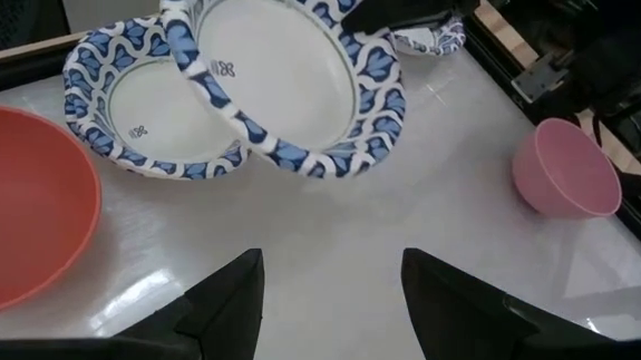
Please say if the blue-patterned bowl seen at 357,146 is on the left or right of the tool. Right
The round red bowl seen at 20,198, left or right of the fingertips, and how much? A rough figure will do. Don't use digits. Twenty-four centimetres to the left
In the gripper frame, how far must I translate up or down so I'm aligned with the blue-patterned bowl seen at 357,146? A rough figure will do. Don't use digits. One centimetre up
gripper pushed 30 centimetres where it points... still short of the blue-patterned bowl seen at 357,146? Write 1 for yes and 0 for no. 0
